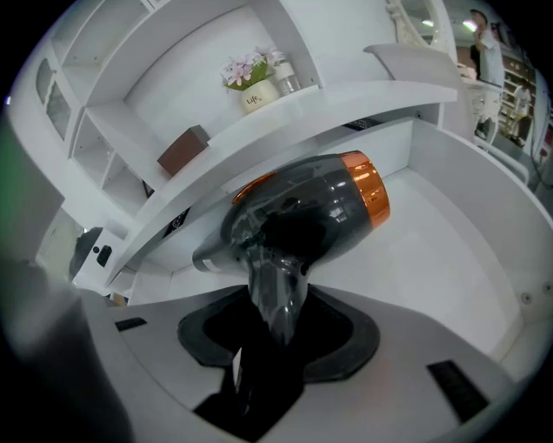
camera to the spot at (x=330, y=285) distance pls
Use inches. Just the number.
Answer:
5.1
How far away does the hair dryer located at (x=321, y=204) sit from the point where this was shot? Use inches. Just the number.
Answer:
2.9
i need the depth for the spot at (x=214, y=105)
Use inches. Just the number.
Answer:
17.4
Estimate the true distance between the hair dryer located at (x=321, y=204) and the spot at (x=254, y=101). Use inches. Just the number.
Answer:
18.7
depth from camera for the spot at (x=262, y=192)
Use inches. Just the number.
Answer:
3.5
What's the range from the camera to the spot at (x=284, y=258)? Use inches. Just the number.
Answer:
3.2
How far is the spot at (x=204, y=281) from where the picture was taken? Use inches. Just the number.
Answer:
7.8
